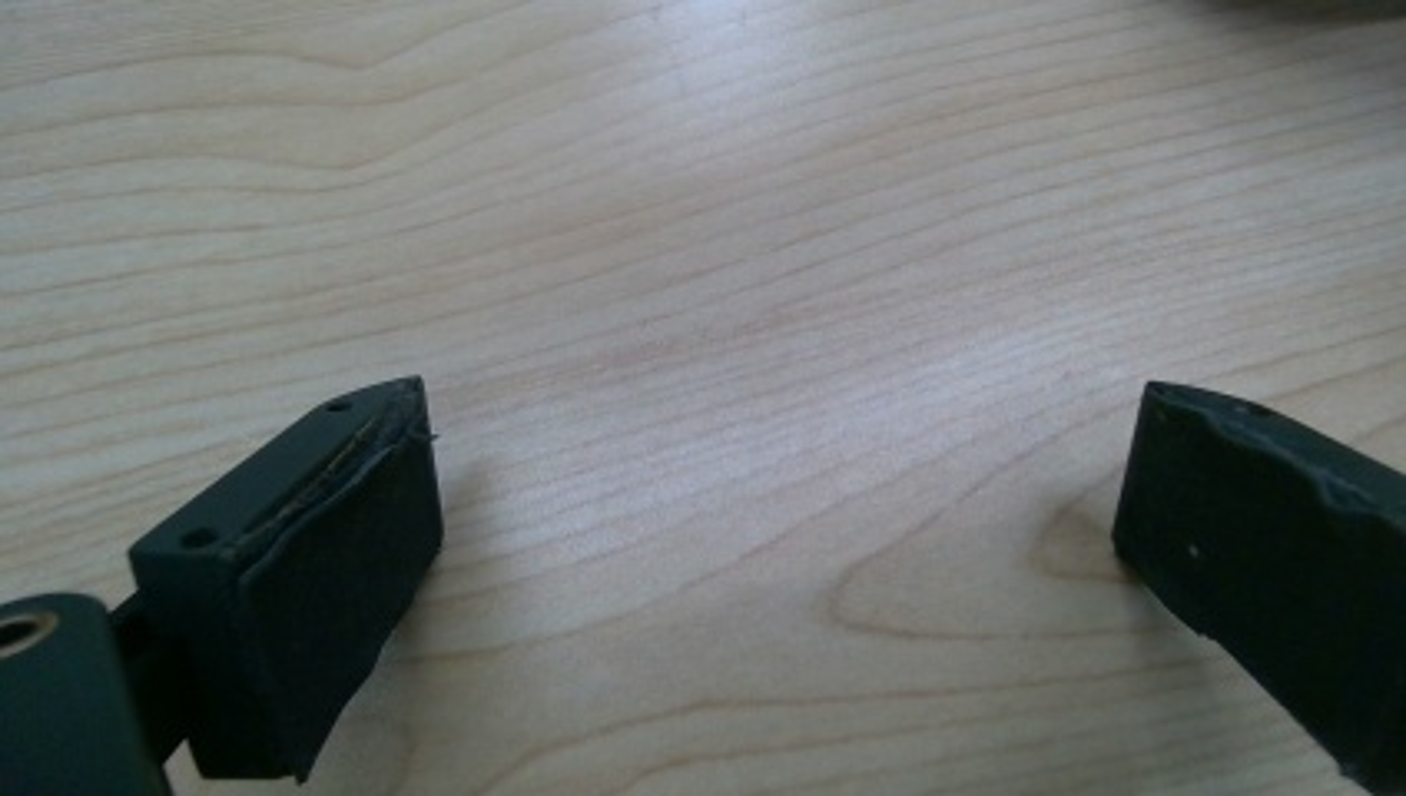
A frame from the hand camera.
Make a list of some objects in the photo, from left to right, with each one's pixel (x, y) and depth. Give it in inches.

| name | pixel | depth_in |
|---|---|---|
| dark object | [260, 608] | 2.4 |
| dark object | [1268, 535] | 2.7 |

